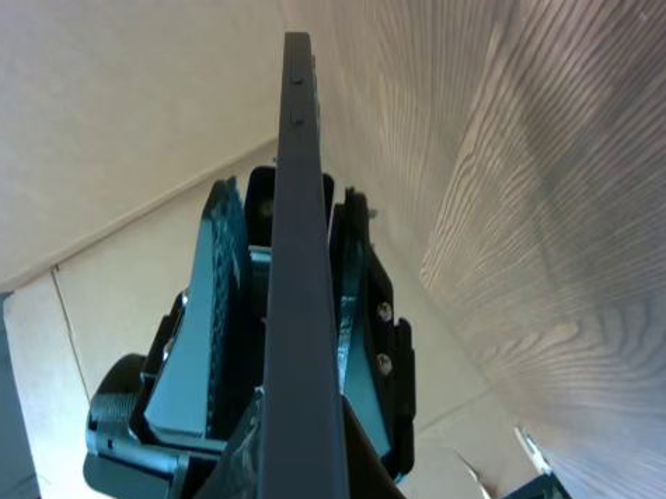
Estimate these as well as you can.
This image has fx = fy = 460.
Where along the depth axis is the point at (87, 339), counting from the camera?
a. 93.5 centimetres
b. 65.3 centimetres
a.

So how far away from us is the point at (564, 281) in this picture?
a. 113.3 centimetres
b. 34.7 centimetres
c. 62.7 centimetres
b.

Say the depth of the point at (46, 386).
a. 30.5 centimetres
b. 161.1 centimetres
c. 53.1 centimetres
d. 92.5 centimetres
d.

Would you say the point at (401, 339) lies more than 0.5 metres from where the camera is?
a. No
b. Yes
a.

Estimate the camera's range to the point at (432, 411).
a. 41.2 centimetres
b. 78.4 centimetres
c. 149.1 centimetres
b.

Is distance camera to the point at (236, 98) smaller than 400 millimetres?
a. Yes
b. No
b.

